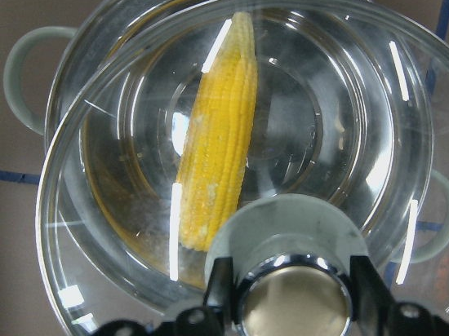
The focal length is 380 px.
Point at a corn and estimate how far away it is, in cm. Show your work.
Pixel: (211, 172)
Endpoints: (188, 124), (250, 137)
Span in pixels = sqrt((250 - 188)**2 + (137 - 124)**2) = 63 px
Actual span ~ 4.6 cm
Depth = focal length * actual span / span in pixels = 380 * 4.6 / 63 = 27.7 cm
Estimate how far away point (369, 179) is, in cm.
28.3
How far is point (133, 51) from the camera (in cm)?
17.6
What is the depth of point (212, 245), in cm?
15.7
